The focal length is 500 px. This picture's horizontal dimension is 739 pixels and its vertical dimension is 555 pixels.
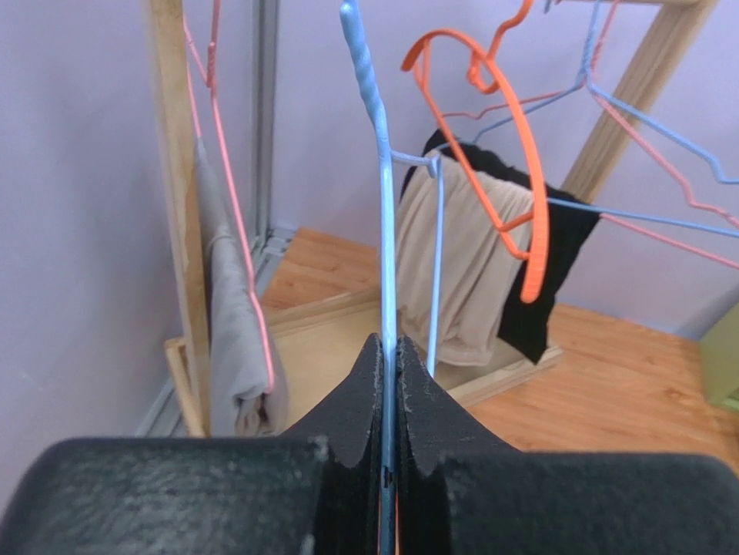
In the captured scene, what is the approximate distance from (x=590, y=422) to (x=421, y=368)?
0.78 m

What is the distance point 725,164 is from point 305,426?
2.845 feet

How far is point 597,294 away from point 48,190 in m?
0.88

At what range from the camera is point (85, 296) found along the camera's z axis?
0.49 meters

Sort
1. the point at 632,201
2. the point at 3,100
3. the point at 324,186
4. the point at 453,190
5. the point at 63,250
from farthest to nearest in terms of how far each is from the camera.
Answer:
1. the point at 324,186
2. the point at 632,201
3. the point at 453,190
4. the point at 63,250
5. the point at 3,100

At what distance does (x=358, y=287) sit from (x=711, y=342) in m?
0.67

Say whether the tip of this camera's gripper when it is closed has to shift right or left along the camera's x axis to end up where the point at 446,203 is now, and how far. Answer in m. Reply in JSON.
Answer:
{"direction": "right", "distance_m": 0.088}

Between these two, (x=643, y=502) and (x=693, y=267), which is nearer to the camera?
(x=643, y=502)

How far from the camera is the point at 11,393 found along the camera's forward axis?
43.1 centimetres

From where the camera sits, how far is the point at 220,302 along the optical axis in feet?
1.38

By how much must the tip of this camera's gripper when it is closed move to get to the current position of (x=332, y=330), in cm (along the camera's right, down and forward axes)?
(-6.7, 6.6, 67.0)

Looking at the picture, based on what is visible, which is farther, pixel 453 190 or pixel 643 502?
pixel 453 190

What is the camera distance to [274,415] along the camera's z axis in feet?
1.60

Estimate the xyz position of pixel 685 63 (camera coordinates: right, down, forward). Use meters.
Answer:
(0.429, -0.290, 0.653)

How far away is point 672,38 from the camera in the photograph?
20.39 inches

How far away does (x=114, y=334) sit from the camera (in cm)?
56.7

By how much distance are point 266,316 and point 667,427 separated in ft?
2.22

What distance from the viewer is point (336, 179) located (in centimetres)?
90.2

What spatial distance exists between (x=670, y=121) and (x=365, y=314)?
55.3 cm

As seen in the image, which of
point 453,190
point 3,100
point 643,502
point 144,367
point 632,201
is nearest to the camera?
point 643,502

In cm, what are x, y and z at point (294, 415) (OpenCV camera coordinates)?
(-10.4, 19.4, 70.3)

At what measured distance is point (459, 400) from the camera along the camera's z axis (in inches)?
28.56

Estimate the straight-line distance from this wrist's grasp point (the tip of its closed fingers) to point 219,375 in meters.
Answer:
0.30

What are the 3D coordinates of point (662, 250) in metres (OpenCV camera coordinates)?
(0.515, -0.047, 0.849)

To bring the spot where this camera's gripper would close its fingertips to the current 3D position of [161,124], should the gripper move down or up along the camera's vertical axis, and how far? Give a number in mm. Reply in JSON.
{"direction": "up", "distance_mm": 121}

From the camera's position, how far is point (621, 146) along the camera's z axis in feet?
1.99

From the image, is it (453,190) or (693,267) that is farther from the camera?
(693,267)
